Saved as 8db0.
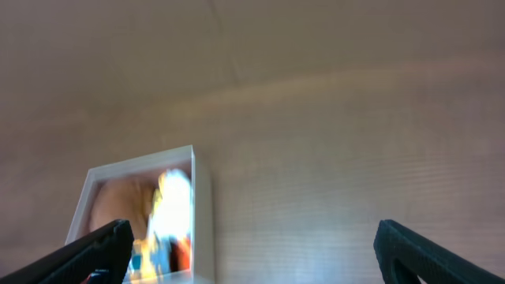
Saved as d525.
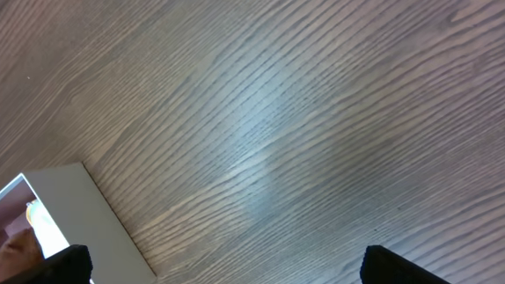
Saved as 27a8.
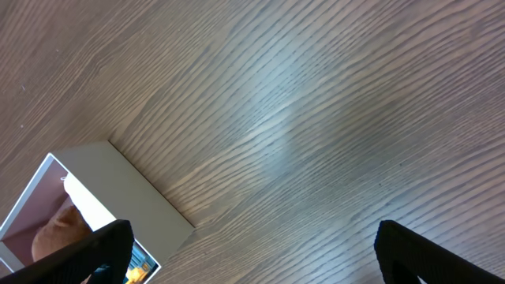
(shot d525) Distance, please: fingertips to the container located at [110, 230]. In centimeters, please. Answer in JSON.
{"result_cm": 31.2}

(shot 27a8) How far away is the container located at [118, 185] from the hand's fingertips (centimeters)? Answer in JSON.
{"result_cm": 29.7}

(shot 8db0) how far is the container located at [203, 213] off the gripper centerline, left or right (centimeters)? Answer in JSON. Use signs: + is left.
{"left_cm": 7.3}

